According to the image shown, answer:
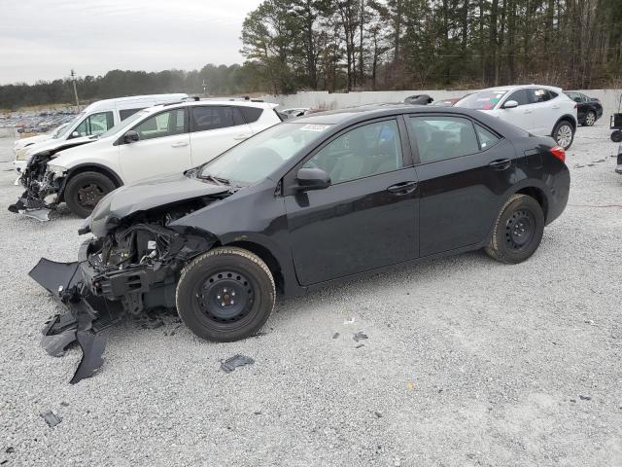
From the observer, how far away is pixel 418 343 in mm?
3703

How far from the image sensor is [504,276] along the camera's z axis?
15.9 ft

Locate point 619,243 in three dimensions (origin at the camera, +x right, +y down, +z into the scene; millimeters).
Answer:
(3405, 113, 5617)

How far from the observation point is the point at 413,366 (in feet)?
11.2

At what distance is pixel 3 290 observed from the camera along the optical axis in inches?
203

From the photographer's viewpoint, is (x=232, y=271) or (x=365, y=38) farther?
(x=365, y=38)

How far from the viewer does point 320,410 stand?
3004 mm

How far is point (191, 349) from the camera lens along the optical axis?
376 cm

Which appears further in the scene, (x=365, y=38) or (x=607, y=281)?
(x=365, y=38)

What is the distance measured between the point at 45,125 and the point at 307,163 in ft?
123

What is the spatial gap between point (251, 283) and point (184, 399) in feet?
3.21

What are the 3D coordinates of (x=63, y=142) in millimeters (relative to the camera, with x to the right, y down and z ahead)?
(-4555, -1673, 9375)

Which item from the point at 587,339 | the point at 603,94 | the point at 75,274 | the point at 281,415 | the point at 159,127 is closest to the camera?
the point at 281,415

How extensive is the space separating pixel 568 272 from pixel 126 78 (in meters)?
55.3

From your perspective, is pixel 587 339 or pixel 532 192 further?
pixel 532 192

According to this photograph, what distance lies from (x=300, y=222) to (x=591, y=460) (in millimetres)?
2353

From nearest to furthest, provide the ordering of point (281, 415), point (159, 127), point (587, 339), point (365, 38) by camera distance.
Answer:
point (281, 415) < point (587, 339) < point (159, 127) < point (365, 38)

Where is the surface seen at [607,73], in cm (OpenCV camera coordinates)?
(1912, -1030, 3278)

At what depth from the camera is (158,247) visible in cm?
374

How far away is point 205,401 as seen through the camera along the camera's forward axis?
313 centimetres

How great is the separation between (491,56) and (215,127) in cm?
3779

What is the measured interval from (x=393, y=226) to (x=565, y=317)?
151 centimetres

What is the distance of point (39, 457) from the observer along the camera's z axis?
2.68 metres
